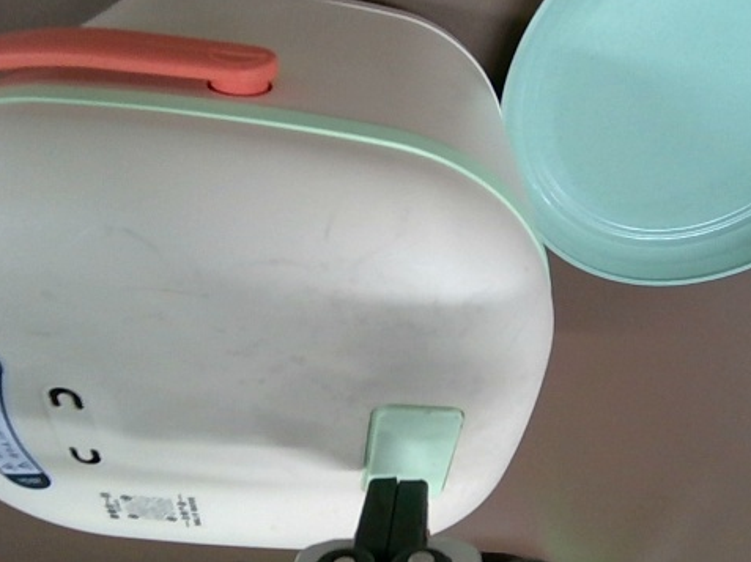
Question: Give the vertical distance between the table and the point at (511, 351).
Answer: approx. 0.178 m

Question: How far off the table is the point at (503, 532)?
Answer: approx. 0.000 m

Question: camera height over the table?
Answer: approx. 0.289 m

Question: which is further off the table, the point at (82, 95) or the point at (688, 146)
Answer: the point at (82, 95)

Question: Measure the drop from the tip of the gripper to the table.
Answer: approx. 0.203 m

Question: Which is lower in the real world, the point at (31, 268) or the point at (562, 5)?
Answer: the point at (562, 5)

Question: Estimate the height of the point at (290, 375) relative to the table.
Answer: approx. 0.184 m

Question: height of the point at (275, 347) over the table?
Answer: approx. 0.183 m

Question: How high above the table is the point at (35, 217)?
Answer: approx. 0.178 m

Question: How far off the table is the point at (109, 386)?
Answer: approx. 0.184 m

